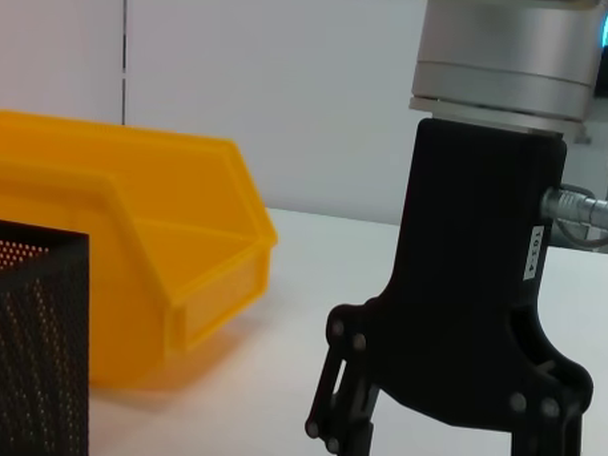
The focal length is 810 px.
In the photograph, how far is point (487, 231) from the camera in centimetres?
20.4

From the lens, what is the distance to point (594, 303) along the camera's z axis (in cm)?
62.6

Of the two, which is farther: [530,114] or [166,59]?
[166,59]

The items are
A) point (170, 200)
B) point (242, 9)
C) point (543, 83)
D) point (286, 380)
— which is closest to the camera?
point (543, 83)

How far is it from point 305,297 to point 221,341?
10.4 centimetres

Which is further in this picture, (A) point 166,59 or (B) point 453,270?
(A) point 166,59

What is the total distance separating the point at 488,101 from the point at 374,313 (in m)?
0.068

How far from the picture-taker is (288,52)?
824mm

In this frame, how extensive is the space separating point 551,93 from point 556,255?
1.914ft

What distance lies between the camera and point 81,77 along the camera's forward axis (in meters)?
0.806

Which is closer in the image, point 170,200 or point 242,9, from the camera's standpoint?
point 170,200

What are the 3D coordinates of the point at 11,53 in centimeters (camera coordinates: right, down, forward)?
(-24.9, -14.9, 70.4)

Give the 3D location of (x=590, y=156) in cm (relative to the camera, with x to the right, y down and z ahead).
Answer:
(84.2, -21.2, 235.8)

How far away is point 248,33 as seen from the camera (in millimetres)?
831

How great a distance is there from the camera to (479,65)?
19.7 cm

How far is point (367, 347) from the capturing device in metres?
0.233

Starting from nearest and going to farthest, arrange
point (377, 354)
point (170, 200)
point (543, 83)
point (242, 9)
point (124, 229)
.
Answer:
1. point (543, 83)
2. point (377, 354)
3. point (124, 229)
4. point (170, 200)
5. point (242, 9)

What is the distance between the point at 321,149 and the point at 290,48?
10.8 cm

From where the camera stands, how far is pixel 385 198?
2.741 feet

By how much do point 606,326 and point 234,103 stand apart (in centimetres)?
44.7

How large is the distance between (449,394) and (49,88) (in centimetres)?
63.5

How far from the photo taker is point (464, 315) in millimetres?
210

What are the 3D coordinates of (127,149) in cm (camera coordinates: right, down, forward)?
(-11.6, -5.2, 53.6)
